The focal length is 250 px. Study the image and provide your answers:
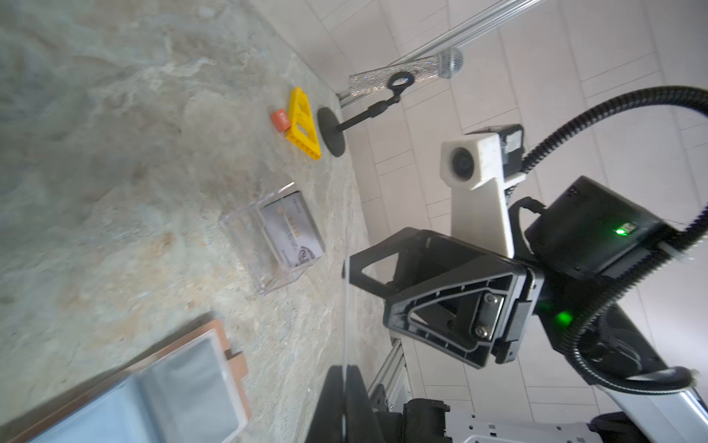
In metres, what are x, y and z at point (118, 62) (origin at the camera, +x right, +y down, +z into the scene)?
(-0.202, -0.145, 0.222)

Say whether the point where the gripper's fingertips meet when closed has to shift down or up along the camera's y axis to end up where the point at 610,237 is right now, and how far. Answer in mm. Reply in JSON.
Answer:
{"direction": "up", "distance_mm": 48}

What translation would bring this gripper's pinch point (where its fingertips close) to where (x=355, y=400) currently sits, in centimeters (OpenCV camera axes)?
(0.3, -0.5, -2.4)

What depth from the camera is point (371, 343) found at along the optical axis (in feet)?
1.81

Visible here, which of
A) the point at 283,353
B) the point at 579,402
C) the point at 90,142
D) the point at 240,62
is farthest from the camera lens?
the point at 579,402

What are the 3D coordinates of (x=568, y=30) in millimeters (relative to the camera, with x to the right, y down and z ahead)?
(500, -423, 550)

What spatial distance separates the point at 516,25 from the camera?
23.14 inches

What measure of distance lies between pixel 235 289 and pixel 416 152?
1.996 feet

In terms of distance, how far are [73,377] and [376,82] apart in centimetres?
58.3

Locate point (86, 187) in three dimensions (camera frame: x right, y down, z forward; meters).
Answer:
(-0.192, -0.033, 0.185)

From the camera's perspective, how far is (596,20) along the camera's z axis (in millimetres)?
531

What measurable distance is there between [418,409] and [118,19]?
1.985 feet

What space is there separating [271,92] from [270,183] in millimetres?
164

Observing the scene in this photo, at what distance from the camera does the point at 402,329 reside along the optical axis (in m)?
0.16

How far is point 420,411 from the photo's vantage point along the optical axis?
41.5 cm

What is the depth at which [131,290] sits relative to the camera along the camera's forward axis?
19.6 cm

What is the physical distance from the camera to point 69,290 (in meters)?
0.17

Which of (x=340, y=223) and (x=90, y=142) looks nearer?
(x=90, y=142)

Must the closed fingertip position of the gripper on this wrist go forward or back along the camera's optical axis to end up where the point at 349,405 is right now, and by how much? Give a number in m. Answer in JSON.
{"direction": "back", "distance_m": 0.025}

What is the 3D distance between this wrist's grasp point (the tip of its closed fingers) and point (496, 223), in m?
0.15

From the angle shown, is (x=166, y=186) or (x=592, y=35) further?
(x=592, y=35)

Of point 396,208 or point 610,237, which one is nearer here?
point 610,237

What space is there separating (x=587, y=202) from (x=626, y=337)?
138 mm

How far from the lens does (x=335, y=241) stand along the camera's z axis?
0.51m

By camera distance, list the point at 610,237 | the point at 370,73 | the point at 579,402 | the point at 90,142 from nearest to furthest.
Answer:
the point at 610,237
the point at 90,142
the point at 370,73
the point at 579,402

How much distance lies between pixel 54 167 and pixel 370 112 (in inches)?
20.35

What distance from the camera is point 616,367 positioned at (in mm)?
216
